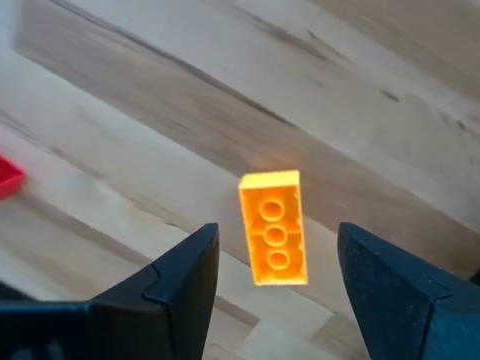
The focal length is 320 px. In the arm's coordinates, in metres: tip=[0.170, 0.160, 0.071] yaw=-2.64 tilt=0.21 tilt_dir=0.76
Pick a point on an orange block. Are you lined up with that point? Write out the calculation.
Orange block: at (274, 229)
Where the gripper would land: (298, 156)
Error right in the image ≈ -0.009 m
Error up in the image ≈ -0.033 m
Image right, in the arm's axes = (cos(yaw), sin(yaw)) = (cos(-2.64), sin(-2.64)) = (-0.877, -0.481)
Image up, in the arm's axes = (-sin(yaw), cos(yaw)) = (0.481, -0.877)
Move = error right × image right + error up × image up = -0.009 × (-0.877, -0.481) + (-0.033) × (0.481, -0.877) = (-0.008, 0.033) m
Target = tip + move = (0.170, 0.160) + (-0.008, 0.033) = (0.162, 0.193) m
Length of the move = √((-0.008)² + 0.033²) = 0.034 m
Lined up (within 0.02 m)? 0.034 ≥ 0.02, so no
